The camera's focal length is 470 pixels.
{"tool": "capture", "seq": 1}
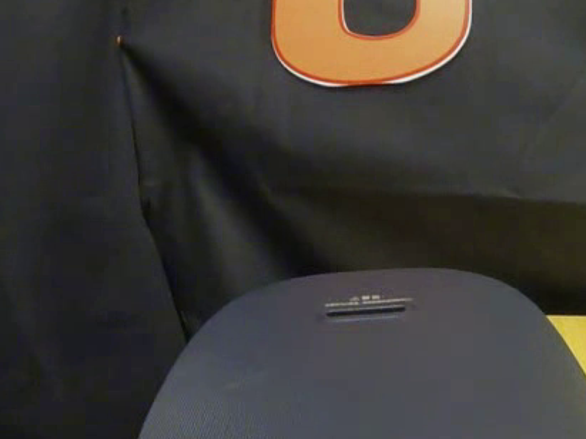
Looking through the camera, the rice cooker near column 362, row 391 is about 6.7 inches away.
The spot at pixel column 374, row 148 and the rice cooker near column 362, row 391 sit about 16.8 inches from each other.
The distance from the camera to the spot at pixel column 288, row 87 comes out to 23.1 inches.
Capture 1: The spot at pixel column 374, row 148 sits 21.7 inches from the camera.
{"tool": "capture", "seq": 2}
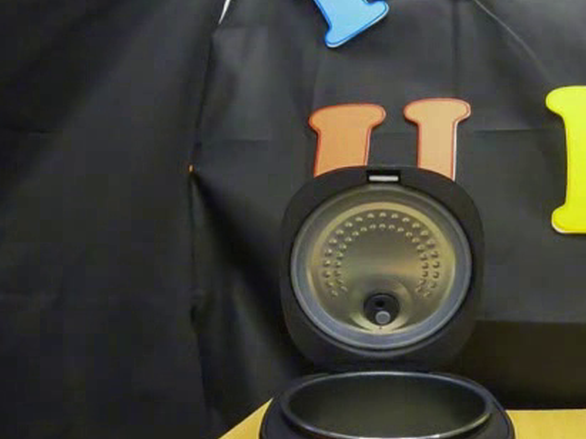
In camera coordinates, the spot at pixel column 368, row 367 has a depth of 17.1 inches.
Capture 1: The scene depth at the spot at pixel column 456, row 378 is 6.6 inches.
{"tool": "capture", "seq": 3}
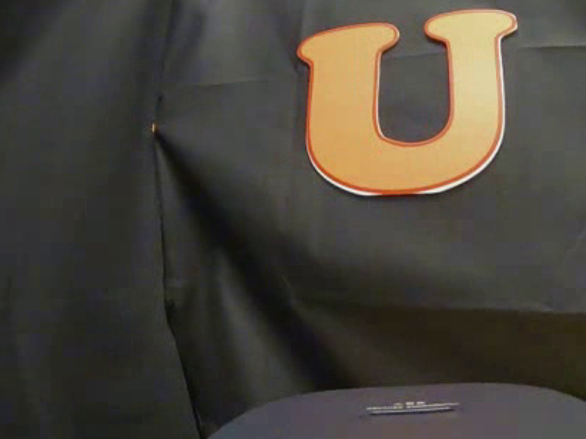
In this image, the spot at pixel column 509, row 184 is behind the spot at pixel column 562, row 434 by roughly 12.1 inches.
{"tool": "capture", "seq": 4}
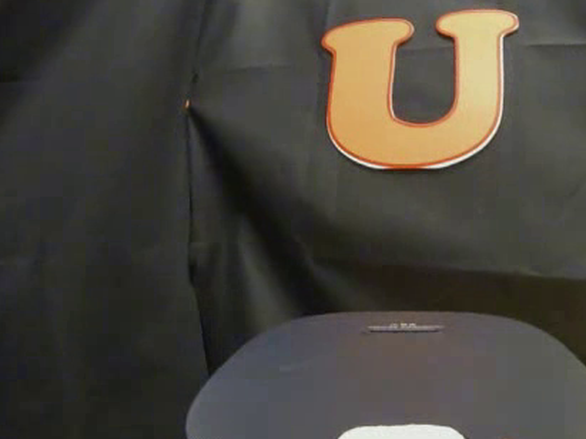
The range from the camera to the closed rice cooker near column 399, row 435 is 6.1 inches.
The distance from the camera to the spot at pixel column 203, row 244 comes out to 31.1 inches.
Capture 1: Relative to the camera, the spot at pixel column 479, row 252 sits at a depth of 20.9 inches.
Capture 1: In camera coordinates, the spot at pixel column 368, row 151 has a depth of 21.9 inches.
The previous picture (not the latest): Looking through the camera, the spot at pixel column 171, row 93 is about 29.3 inches away.
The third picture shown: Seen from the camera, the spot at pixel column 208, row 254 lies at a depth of 27.6 inches.
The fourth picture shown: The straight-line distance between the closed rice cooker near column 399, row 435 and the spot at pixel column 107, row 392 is 27.0 inches.
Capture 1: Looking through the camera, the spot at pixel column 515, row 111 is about 18.1 inches away.
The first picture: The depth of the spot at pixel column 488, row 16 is 17.6 inches.
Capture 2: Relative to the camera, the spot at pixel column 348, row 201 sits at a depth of 17.3 inches.
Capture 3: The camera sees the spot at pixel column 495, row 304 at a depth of 18.4 inches.
